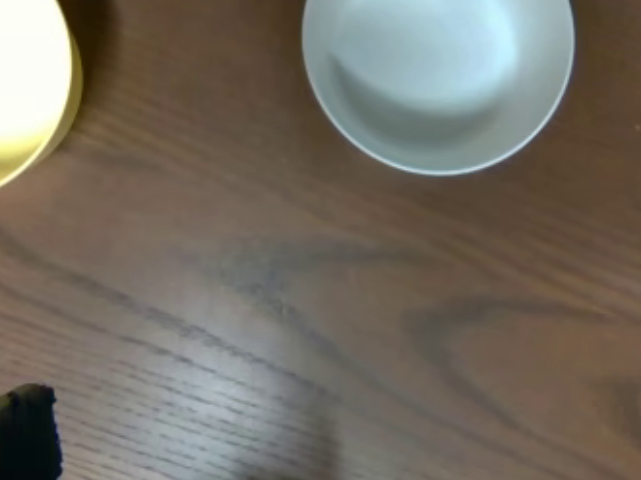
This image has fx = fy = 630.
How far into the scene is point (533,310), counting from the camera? 323 mm.
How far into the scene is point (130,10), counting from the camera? 309 mm.
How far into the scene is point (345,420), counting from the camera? 327 mm.
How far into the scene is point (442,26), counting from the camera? 308 mm.
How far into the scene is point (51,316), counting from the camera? 322 mm.
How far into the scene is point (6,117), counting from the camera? 311 mm.
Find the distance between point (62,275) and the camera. 320 mm.
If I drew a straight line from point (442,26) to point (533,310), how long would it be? 153 mm.
